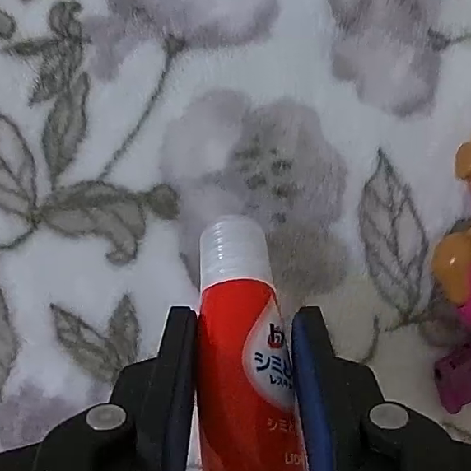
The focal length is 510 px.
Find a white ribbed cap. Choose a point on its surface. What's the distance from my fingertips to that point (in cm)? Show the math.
Where the fingertips would meet: pixel (237, 324), depth: about 13.1 cm
White ribbed cap: pixel (234, 249), depth: about 13.0 cm
Ahead = object depth - fingertip depth = 13.0 - 13.1 = -0.1 cm
Right of the fingertips: about -0.1 cm
Down from the fingertips: about -2.0 cm
Total distance = sqrt(ahead^2 + right^2 + down^2) = sqrt((-0.1)^2 + (-0.1)^2 + (-2.0)^2) = 2.0 cm
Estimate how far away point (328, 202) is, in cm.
17.0
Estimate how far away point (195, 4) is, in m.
0.180
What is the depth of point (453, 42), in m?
0.187
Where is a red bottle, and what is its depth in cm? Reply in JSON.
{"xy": [252, 457], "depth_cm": 9.1}
